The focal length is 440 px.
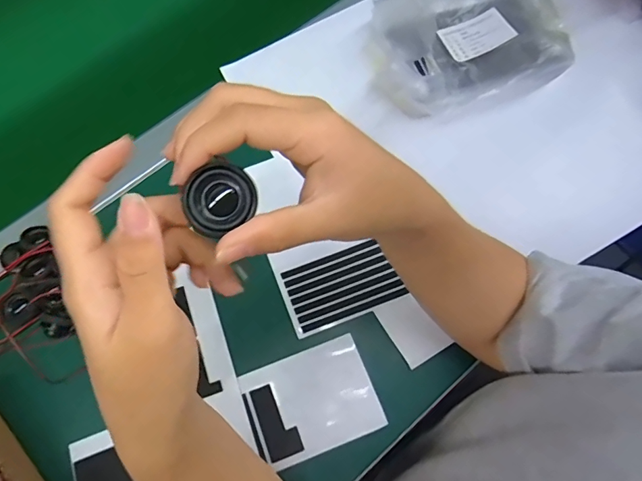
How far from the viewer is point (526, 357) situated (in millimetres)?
330

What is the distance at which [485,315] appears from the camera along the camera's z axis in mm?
341

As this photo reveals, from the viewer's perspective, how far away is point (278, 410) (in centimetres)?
40.2

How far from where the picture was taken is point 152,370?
174 millimetres

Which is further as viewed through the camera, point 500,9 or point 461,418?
point 500,9

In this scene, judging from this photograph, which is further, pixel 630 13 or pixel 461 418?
pixel 630 13

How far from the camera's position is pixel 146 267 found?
0.163 meters

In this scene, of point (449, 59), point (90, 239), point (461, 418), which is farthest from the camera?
point (449, 59)

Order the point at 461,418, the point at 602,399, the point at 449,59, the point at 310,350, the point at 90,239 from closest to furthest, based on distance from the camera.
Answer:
1. the point at 90,239
2. the point at 602,399
3. the point at 461,418
4. the point at 310,350
5. the point at 449,59

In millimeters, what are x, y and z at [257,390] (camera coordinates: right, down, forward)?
(-60, 133, 404)

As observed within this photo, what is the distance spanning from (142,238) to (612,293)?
0.283m

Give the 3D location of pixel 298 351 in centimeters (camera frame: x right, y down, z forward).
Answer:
(-2.4, 10.1, 41.9)

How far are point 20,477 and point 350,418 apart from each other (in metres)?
0.269

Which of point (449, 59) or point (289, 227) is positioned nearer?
point (289, 227)

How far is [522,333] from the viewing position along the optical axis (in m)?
0.324

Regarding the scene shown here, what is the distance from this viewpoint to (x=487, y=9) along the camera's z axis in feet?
1.620

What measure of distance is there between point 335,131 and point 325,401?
293 millimetres

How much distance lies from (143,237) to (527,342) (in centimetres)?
27.1

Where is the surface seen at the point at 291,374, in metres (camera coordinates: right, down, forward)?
(-0.030, 0.121, 0.413)

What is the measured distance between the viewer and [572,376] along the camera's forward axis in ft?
0.965

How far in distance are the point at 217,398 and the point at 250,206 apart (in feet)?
0.881

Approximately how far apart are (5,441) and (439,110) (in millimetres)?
514

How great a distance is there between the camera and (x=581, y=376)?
0.948 feet
